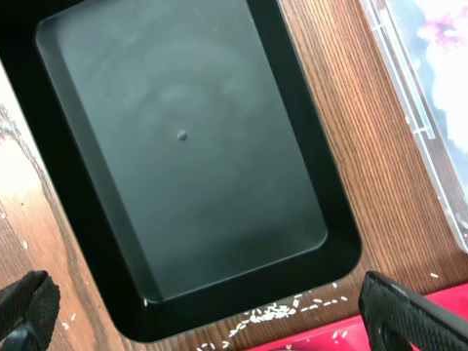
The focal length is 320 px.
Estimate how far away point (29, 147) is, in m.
0.265
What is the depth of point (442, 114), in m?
0.237
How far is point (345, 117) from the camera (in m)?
0.250
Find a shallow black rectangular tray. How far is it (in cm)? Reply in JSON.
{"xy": [160, 84], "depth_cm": 25.2}
